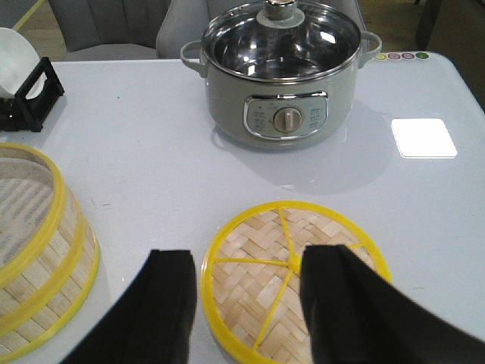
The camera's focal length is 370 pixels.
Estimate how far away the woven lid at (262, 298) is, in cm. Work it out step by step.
Physical size ≈ 21.9 cm
Opposite edges: (220, 343), (342, 216)
Size in pixels = √((342 - 220)² + (343 - 216)²) = 176 px
Depth = focal length × physical size / size in pixels = 370 × 21.9 / 176 = 46.0 cm
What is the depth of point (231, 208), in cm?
53.7
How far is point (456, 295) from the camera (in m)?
0.44
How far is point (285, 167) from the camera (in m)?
0.59
